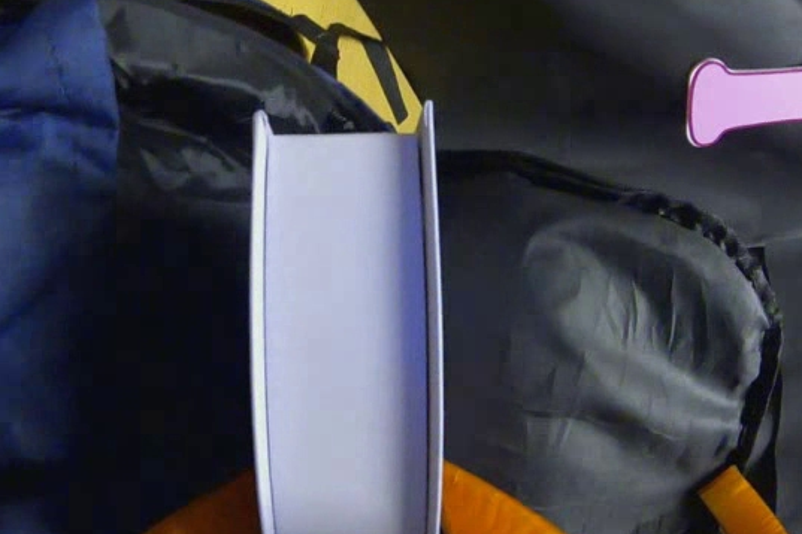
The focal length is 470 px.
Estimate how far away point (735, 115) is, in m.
0.427
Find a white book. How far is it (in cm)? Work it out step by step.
Position in the image: (345, 252)
Edges: (253, 401), (441, 401)
Apparent size = 441 - 253 = 188 px
Physical size ≈ 3.9 cm
Distance from the camera = focal length * physical size / apparent size = 470 * 3.9 / 188 = 9.8 cm
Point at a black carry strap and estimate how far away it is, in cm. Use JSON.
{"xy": [312, 33], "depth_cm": 29.3}
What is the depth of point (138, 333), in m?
0.138
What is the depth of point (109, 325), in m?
0.131
